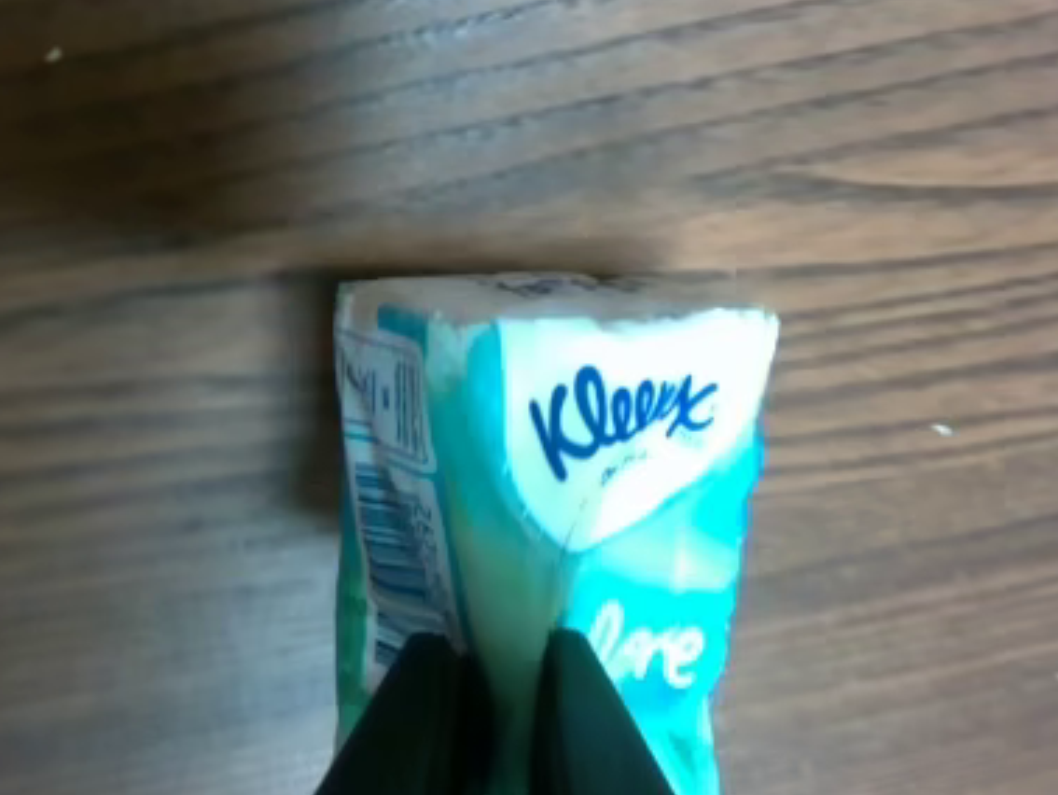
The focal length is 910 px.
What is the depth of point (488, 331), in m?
0.089
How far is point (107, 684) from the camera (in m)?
0.143
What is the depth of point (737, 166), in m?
0.133
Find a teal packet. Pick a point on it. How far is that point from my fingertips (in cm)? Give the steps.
Where the fingertips would meet: at (461, 682), depth ≈ 9.5 cm
Teal packet: at (552, 396), depth ≈ 9.0 cm
Forward = object depth − fingertip depth = 9.0 − 9.5 = -0.5 cm
Right of the fingertips ≈ 0.9 cm
Down from the fingertips ≈ -3.0 cm
Straight-line distance = √(forward² + right² + down²) = √((-0.5)² + 0.9² + (-3.0)²) = 3.2 cm
